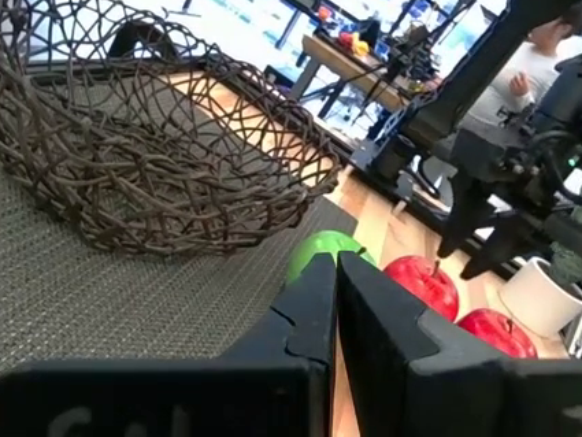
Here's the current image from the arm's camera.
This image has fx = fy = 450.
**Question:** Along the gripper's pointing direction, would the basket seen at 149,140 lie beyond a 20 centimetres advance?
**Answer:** yep

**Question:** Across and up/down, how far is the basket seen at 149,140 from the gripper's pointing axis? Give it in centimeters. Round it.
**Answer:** 17 left, then 5 down

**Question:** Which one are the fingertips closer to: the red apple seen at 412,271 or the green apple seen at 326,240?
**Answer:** green apple

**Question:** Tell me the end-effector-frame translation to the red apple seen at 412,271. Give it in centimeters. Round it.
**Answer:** 10 right, then 15 down, then 27 forward

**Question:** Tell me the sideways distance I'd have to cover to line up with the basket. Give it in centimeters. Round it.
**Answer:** 17 left

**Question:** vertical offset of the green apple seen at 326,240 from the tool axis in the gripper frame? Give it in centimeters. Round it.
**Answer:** 11 down

